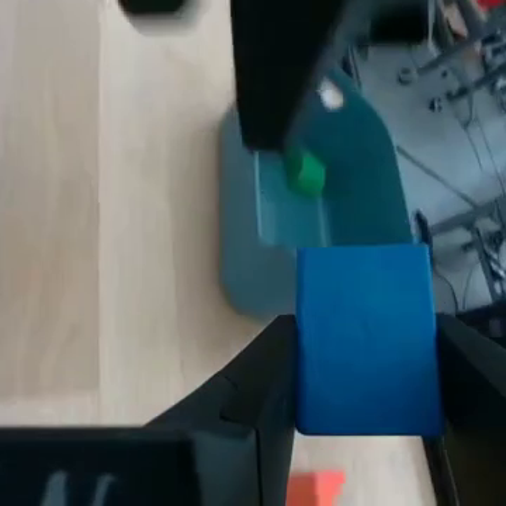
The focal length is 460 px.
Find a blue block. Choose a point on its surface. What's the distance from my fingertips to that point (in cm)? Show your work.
Where the fingertips would meet: at (354, 334), depth ≈ 10.9 cm
Blue block: at (367, 356), depth ≈ 9.4 cm
Forward = object depth - fingertip depth = 9.4 - 10.9 = -1.5 cm
Right of the fingertips ≈ 0.1 cm
Down from the fingertips ≈ 0.2 cm
Straight-line distance = √(forward² + right² + down²) = √((-1.5)² + 0.1² + 0.2²) = 1.5 cm
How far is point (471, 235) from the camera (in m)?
2.89
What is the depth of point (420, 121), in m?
3.62
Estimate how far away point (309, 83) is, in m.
0.12
